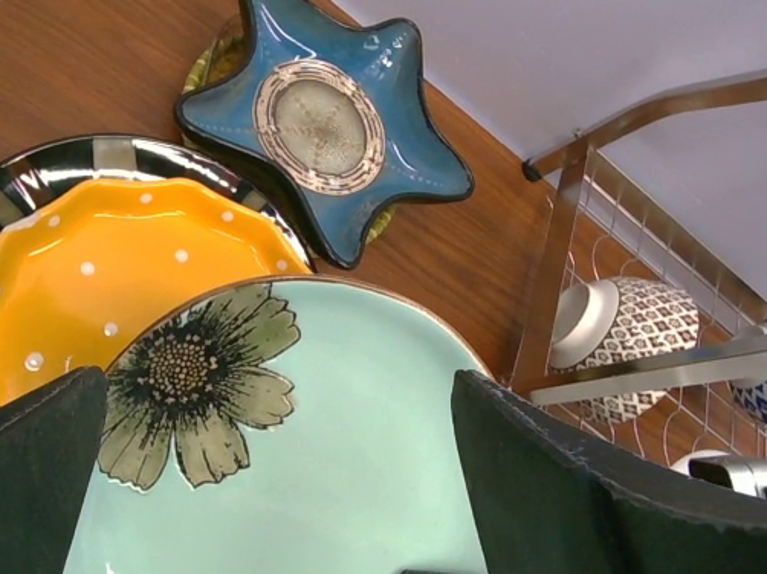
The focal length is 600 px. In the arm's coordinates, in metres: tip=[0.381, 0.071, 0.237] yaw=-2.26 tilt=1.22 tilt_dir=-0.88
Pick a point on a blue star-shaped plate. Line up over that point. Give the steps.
Blue star-shaped plate: at (323, 116)
Going straight down, the gripper lands at: (166, 420)
Error right in the image: about 0.116 m
Error up in the image: about 0.227 m
Image right, in the arm's axes = (cos(yaw), sin(yaw)) = (cos(-2.26), sin(-2.26)) = (-0.636, -0.772)
Image up, in the arm's axes = (-sin(yaw), cos(yaw)) = (0.772, -0.636)
Move = error right * image right + error up * image up = 0.116 * (-0.636, -0.772) + 0.227 * (0.772, -0.636) = (0.101, -0.234) m
New position = tip + move = (0.381, 0.071) + (0.101, -0.234) = (0.482, -0.163) m
Distance to move = sqrt(0.101^2 + (-0.234)^2) = 0.255 m
Lined up to begin with (within 0.02 m)? 0.255 >= 0.02, so no
